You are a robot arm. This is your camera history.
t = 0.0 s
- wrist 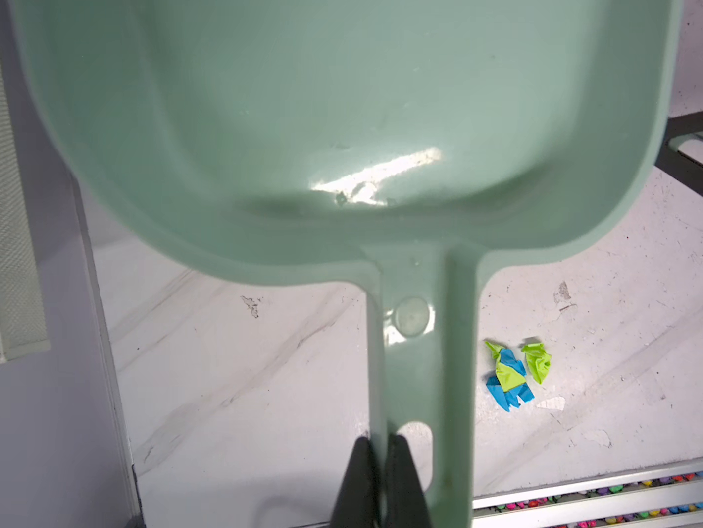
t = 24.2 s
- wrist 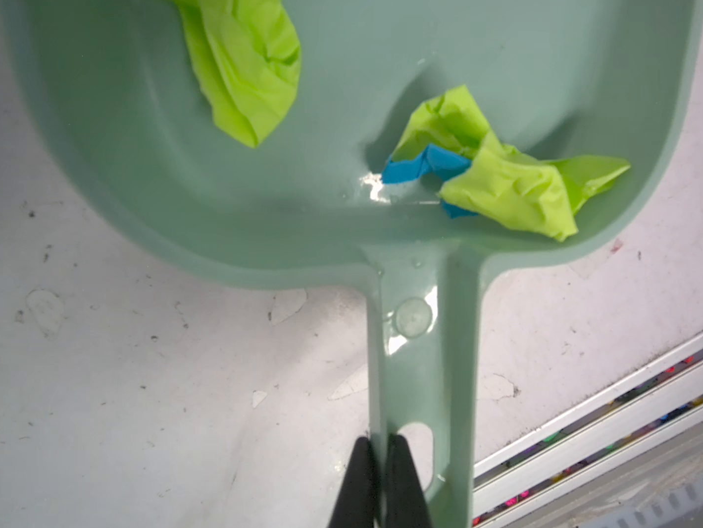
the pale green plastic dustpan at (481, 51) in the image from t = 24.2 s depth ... 9.3 cm
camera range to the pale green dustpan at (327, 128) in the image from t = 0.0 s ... 9.1 cm
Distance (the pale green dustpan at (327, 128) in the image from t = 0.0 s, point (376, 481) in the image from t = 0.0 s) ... 8.6 cm
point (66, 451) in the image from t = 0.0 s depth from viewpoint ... 40.4 cm
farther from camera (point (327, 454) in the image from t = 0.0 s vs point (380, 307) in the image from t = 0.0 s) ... point (327, 454) in the image from t = 0.0 s
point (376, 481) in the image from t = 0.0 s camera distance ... 8.3 cm
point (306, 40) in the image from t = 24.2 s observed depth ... 9.0 cm
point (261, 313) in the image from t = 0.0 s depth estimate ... 38.9 cm
